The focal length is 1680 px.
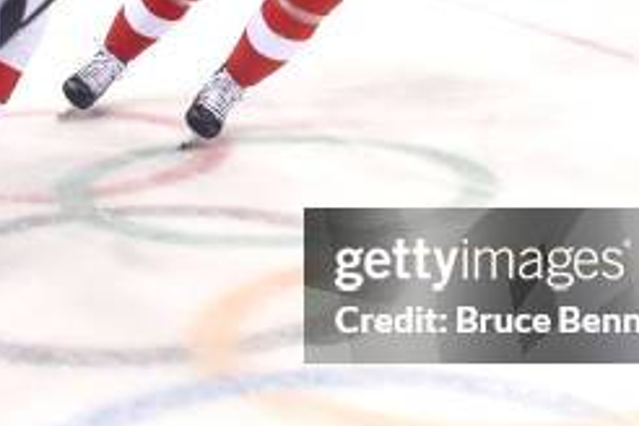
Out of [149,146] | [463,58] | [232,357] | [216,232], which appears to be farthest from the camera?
[463,58]

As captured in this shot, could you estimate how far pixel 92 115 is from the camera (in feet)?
11.8

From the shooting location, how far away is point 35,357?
7.41 ft

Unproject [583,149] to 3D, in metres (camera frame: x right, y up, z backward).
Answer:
(0.52, 0.13, -3.42)

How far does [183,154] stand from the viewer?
331 centimetres

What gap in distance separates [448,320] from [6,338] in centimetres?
62

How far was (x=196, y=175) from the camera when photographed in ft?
10.4

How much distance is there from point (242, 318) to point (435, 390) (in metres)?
0.37

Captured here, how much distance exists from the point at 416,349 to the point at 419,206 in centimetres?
71

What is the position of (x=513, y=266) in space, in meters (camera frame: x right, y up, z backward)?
(0.29, -0.08, -2.56)

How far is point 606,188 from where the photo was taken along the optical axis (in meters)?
3.15

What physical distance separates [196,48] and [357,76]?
50 centimetres

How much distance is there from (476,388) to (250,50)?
4.52ft

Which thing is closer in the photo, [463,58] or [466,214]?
[466,214]

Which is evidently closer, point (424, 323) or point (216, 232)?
point (424, 323)

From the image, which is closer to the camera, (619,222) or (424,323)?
(424,323)

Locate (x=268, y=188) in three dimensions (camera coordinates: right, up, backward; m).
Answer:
(-0.09, 0.05, -3.10)

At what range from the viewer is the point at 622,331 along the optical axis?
7.89 ft

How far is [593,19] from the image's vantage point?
4.84 m

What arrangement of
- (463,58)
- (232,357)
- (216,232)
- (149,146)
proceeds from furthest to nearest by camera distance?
1. (463,58)
2. (149,146)
3. (216,232)
4. (232,357)

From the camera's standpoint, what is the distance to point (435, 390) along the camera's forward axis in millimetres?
2188

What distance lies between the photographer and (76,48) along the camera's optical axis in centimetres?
432

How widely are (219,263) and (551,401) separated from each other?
0.70 meters
